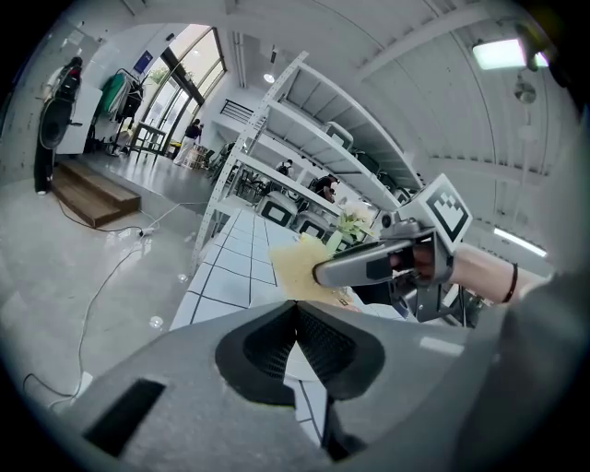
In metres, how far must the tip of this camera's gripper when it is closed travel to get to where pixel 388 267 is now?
0.082

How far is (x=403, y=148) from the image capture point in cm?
178.6

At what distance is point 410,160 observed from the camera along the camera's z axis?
171.9cm

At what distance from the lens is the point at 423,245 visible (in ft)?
0.369

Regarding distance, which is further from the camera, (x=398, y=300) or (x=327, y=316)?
(x=398, y=300)

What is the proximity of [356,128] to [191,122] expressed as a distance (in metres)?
6.020

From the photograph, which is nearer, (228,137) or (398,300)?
(398,300)

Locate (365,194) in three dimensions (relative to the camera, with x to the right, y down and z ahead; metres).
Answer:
(0.917, -0.518, 1.686)

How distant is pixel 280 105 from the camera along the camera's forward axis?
0.719 metres

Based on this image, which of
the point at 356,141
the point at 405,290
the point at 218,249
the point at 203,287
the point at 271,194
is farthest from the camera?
the point at 356,141

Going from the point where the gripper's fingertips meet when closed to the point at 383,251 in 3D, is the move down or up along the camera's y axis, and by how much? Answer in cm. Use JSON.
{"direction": "up", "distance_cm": 3.6}

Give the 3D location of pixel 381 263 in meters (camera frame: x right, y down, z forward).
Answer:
(0.080, 0.028, 0.117)

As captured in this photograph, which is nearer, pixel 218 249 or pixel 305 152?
pixel 218 249

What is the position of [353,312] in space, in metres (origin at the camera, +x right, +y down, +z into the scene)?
(0.037, 0.052, 0.079)

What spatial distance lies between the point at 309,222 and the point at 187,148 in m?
4.697

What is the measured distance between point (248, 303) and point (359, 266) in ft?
0.509

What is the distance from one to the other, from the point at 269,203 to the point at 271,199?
0.110 feet

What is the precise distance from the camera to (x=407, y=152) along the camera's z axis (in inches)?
71.18

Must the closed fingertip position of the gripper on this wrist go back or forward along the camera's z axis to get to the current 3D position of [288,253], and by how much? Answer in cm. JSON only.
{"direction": "forward", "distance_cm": 3.8}

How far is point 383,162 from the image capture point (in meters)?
1.403

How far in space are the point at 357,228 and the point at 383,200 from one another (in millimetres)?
1150

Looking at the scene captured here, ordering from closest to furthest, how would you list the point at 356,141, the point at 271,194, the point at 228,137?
the point at 271,194
the point at 356,141
the point at 228,137

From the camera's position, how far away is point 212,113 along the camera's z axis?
4.289 meters

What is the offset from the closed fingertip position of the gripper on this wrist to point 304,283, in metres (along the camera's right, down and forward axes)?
(0.001, 0.000, 0.033)

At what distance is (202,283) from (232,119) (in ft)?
24.197

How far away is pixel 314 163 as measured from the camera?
152.1cm

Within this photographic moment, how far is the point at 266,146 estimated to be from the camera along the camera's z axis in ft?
19.016
